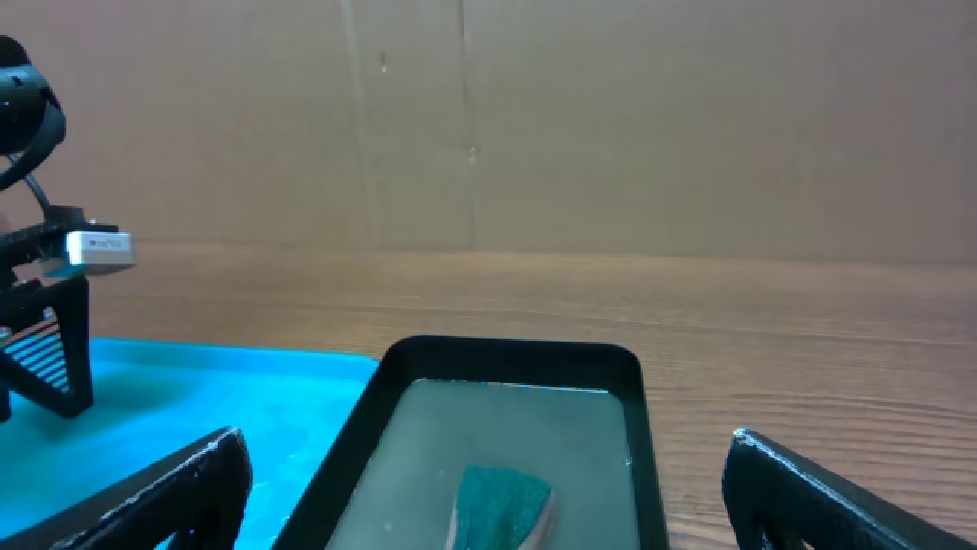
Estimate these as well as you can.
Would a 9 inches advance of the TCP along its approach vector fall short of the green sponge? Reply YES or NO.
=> NO.
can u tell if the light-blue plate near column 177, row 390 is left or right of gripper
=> Left.
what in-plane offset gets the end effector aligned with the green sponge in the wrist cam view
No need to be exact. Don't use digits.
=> Right by zero inches, down by six inches.
